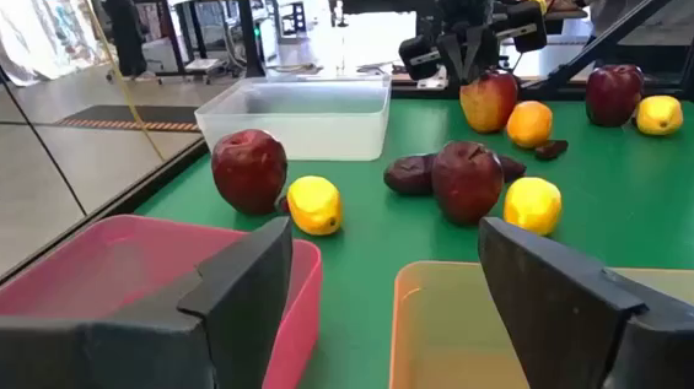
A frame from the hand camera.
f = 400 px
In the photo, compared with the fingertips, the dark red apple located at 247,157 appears higher.
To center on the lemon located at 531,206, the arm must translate right.
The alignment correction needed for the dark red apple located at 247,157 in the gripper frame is 11.2cm to the left and 6.1cm down.
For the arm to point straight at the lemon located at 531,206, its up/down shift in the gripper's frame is 9.0cm down.
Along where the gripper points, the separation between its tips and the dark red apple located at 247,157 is 26.5cm.
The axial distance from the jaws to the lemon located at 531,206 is 21.6cm.
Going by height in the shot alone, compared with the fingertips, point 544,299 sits lower.
